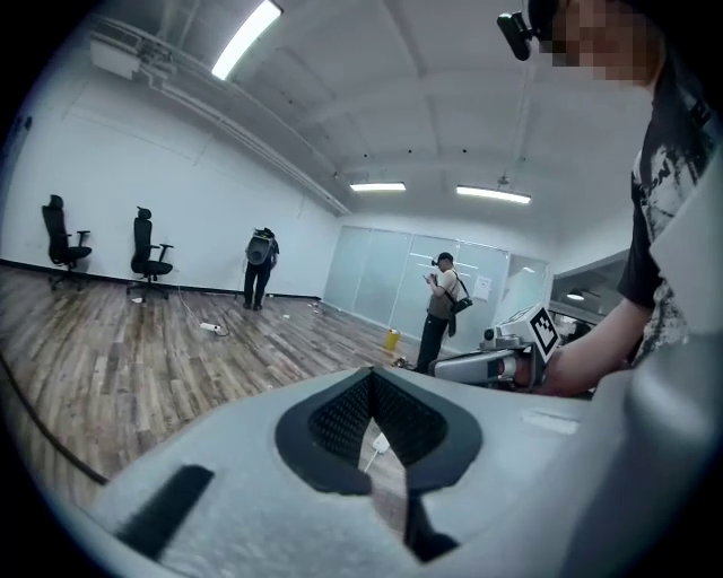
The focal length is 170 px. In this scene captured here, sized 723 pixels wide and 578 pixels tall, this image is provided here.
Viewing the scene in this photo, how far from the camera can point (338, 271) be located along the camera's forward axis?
15.900 ft

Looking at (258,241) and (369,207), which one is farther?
(369,207)

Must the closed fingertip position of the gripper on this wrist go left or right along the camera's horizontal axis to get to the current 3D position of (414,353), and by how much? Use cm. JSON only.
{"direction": "right", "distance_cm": 81.2}

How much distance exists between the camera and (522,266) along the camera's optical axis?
2962mm

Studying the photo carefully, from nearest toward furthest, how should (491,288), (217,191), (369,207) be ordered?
(217,191), (491,288), (369,207)

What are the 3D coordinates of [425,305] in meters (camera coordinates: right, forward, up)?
(1.314, 3.743, -0.393)

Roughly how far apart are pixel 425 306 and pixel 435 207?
2.436 meters

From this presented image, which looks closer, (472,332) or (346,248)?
(472,332)

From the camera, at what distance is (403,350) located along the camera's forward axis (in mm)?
2864

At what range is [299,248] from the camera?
13.394 ft

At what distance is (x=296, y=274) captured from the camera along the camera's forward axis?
13.790ft

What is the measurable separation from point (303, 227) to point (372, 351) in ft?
11.008

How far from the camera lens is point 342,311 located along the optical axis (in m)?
4.616

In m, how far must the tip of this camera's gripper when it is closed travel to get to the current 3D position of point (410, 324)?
3.948

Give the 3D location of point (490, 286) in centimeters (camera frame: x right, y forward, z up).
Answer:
(263.2, 319.6, 3.9)

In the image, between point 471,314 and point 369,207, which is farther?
point 369,207

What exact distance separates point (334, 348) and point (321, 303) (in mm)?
2741

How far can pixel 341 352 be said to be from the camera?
2126 millimetres

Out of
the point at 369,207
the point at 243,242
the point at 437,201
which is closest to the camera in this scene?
the point at 243,242

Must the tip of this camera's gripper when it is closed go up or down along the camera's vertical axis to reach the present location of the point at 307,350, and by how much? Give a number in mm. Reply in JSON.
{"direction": "down", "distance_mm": 686}

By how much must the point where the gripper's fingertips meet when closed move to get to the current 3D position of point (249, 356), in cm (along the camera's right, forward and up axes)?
(-112.1, 126.6, -59.3)

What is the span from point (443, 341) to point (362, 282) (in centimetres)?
243.6

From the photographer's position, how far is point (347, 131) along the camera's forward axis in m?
2.677

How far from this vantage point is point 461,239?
3517 millimetres

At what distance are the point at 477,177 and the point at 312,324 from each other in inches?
170.10

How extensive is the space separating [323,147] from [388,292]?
3.807m

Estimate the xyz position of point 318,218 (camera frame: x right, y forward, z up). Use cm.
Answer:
(-130.8, 431.4, 186.5)
